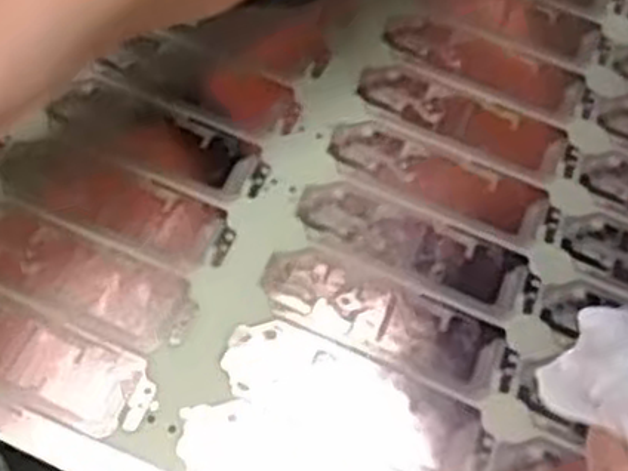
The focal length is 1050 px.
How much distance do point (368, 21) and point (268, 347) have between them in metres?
0.144

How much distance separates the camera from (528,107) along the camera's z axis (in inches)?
15.41

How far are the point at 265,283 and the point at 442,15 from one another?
14.2 centimetres

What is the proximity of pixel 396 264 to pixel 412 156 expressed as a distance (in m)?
0.046

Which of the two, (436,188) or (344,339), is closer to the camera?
(344,339)

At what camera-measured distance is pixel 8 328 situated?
0.306 meters

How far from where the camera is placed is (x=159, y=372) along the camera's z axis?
30.6 cm

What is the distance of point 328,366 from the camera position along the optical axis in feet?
1.041

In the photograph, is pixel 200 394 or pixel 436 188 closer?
pixel 200 394

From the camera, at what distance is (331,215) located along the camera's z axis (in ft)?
1.141

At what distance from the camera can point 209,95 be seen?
0.363m

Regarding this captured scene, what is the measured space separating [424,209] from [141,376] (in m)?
0.112

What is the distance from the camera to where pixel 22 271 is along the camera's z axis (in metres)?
0.315

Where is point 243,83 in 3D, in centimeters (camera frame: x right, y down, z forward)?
(-2.5, -5.4, 37.1)

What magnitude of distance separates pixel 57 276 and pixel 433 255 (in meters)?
0.120

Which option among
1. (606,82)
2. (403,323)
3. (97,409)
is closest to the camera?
(97,409)

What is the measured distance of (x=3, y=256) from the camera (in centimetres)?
31.5

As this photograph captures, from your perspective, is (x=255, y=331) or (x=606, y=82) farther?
(x=606, y=82)

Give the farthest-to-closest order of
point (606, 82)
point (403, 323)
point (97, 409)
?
1. point (606, 82)
2. point (403, 323)
3. point (97, 409)

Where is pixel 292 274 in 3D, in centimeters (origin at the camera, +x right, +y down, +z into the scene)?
(-0.7, 1.2, 33.3)

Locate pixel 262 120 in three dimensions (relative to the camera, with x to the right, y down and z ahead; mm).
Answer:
(-18, -40, 364)

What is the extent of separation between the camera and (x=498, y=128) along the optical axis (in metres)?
0.383

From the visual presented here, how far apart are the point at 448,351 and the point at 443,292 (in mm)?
21
